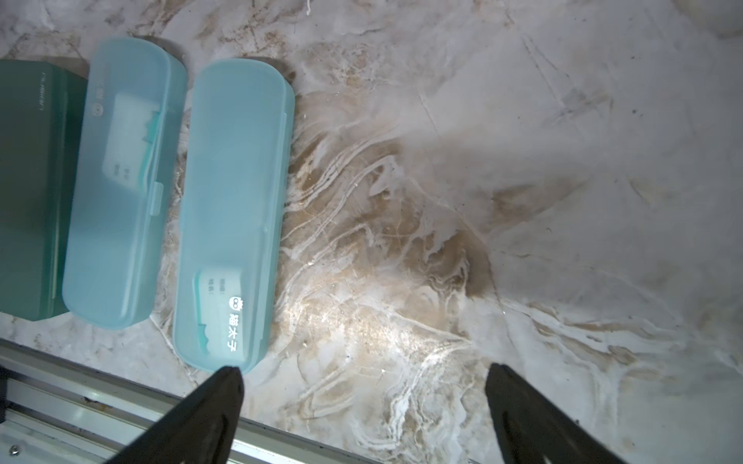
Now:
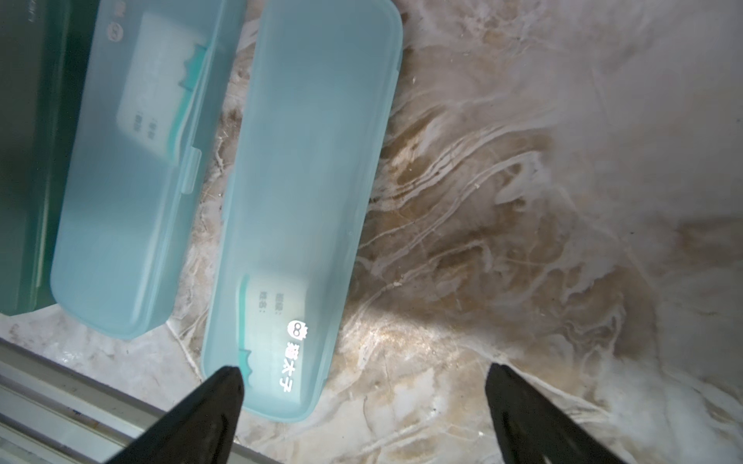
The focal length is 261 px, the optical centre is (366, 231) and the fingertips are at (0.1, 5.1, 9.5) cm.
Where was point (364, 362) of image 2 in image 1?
[294, 327]
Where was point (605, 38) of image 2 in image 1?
[425, 73]
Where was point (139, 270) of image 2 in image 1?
[125, 275]
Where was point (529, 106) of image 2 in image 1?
[383, 124]
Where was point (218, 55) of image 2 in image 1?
[168, 115]
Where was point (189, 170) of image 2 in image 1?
[154, 198]
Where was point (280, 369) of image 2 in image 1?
[227, 334]
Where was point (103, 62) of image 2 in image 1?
[90, 131]
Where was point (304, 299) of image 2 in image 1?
[240, 281]
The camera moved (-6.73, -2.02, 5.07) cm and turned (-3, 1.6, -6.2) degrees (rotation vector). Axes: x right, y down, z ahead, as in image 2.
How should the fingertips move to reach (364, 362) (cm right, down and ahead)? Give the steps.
Same point in image 1: (294, 327)
Lens distortion: small
Without the rotation = (294, 327) rotated by (3, -1.6, 6.2) degrees = (278, 304)
Parallax in x = 278 - 364 = -86 px
Pixels from centre = 278 - 366 = -88 px
Depth = (focal length * move right - pixels from centre * move ahead) / parallax = (261 * (-6.73) - (-88) * 5.07) / (-86) = (-1756.53 - (-446.16)) / (-86) = -1310.37 / (-86) = 15.2 cm
Right of the camera ≈ -0.1 cm
Down from the camera ≈ 7.2 cm
From the fingertips = (right, down, depth) - fingertips = (-0.1, 7.2, 15.2) - (0.1, 5.1, 9.5) = (-0.2, 2.1, 5.7) cm
Is that point where the fingertips would close? no
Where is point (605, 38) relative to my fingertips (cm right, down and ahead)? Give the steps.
Same point in image 1: (425, 73)
Lens distortion: small
Without the rotation = (425, 73) rotated by (3, -1.6, 6.2) degrees = (437, 62)
Parallax in x = 437 - 605 = -168 px
Pixels from centre = 437 - 366 = 71 px
Depth = (focal length * move right - pixels from centre * move ahead) / parallax = (261 * (-6.73) - 71 * 5.07) / (-168) = (-1756.53 - 359.97) / (-168) = -2116.5 / (-168) = 12.6 cm
Right of the camera ≈ 11.6 cm
Down from the camera ≈ -8.7 cm
From the fingertips = (right, down, depth) - fingertips = (11.6, -8.7, 12.6) - (0.1, 5.1, 9.5) = (11.5, -13.8, 3.1) cm
Is that point where the fingertips would close? no
